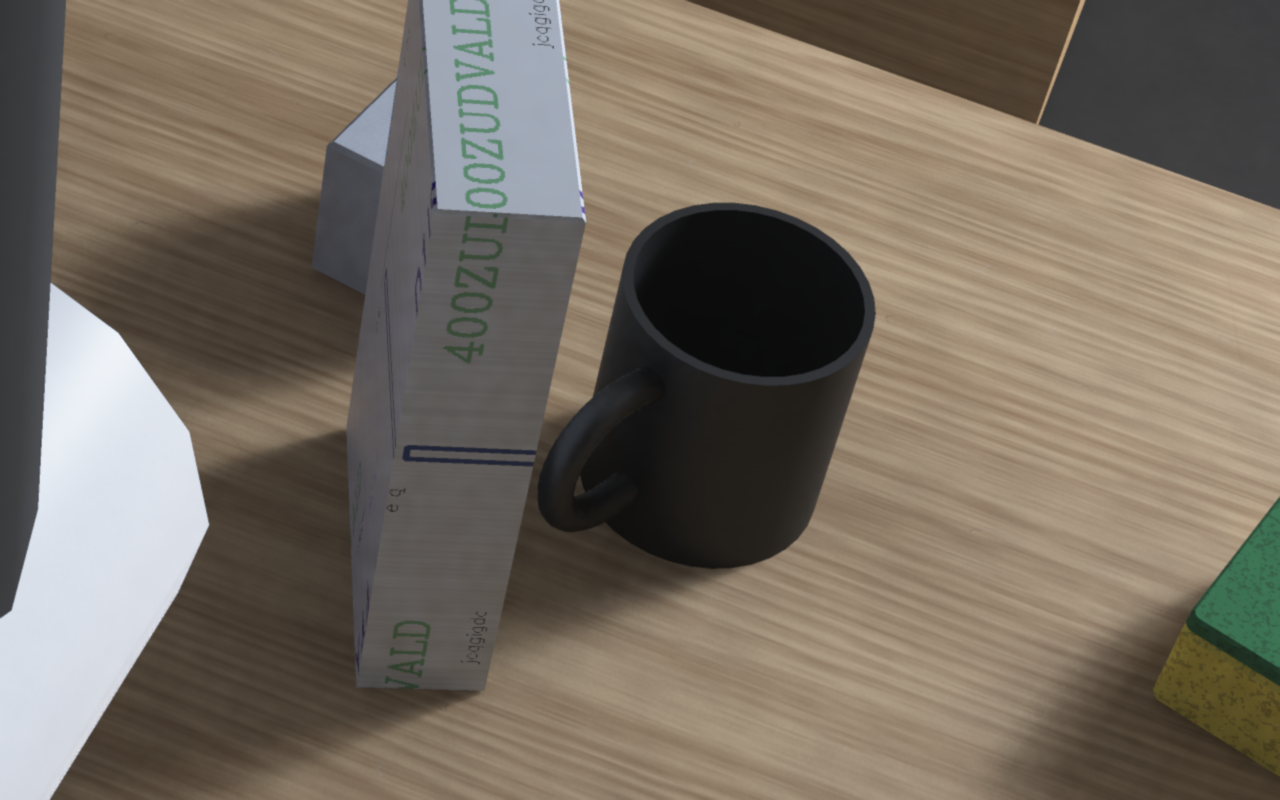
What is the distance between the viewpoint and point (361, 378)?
78.4 cm

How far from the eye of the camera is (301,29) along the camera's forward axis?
0.940 metres

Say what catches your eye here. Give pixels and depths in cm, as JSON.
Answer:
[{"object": "box", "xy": [458, 333], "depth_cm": 66.5}]

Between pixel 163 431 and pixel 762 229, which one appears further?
pixel 762 229

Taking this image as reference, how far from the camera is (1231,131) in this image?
2048 millimetres

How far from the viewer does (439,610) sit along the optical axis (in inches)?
29.09

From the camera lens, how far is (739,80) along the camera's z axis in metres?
0.960

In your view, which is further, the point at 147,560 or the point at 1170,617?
the point at 1170,617

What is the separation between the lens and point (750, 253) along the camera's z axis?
0.813m

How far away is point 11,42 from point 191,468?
158 millimetres

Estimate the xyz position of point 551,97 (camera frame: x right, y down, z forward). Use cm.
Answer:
(-2.1, -7.0, 66.9)

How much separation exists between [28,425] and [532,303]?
0.212m

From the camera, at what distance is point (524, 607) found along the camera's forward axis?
78.9 centimetres

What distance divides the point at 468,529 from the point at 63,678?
8.83 inches

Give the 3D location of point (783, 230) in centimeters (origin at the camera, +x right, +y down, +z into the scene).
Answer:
(4.0, -4.7, 80.4)

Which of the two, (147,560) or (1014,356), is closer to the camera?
(147,560)

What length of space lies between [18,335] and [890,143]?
21.63 inches

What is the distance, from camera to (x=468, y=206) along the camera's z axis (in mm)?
639
